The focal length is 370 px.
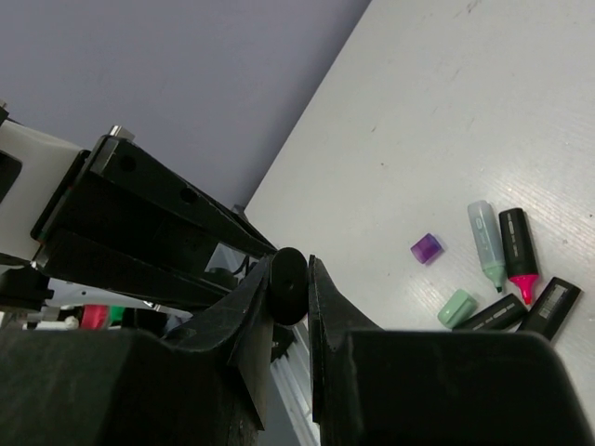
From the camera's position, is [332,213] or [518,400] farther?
[332,213]

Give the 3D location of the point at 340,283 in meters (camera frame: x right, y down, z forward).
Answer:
(0.055, 0.095, 0.554)

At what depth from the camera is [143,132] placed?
27.65 inches

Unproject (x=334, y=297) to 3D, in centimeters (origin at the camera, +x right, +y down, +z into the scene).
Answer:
(0.8, 2.1, 10.0)

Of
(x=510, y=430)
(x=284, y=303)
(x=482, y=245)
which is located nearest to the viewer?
(x=510, y=430)

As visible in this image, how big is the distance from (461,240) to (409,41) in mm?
351

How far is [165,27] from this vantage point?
24.60 inches

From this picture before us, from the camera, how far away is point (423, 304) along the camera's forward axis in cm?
44.0

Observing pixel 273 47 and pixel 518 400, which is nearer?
pixel 518 400

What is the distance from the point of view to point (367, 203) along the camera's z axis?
55.7 cm

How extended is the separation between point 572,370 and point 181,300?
336 millimetres

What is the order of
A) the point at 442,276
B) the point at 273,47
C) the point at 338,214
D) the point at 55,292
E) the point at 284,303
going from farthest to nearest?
1. the point at 273,47
2. the point at 338,214
3. the point at 55,292
4. the point at 442,276
5. the point at 284,303

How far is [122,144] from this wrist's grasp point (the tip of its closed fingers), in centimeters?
9.9

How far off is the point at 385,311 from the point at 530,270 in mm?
185

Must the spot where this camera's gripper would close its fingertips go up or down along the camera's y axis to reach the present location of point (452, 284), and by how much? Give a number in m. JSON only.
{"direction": "down", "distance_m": 0.055}

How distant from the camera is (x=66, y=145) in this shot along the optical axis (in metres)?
0.175

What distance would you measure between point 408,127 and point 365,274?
8.84 inches

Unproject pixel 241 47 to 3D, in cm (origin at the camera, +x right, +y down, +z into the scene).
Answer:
(-12.1, -33.0, 69.1)

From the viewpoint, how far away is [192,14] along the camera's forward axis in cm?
63.1

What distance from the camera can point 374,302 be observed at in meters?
0.496

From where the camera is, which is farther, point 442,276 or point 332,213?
point 332,213

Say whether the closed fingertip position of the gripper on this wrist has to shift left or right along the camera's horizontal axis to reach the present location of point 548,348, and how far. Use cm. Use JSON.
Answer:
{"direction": "right", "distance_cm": 2.8}

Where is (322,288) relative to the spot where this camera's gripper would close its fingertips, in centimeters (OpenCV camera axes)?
(1.0, 0.1, -4.3)

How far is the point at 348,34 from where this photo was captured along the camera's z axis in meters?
0.759

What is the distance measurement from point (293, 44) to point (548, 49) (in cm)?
46.5

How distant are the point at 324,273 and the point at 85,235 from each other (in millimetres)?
126

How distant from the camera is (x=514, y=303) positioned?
1.163ft
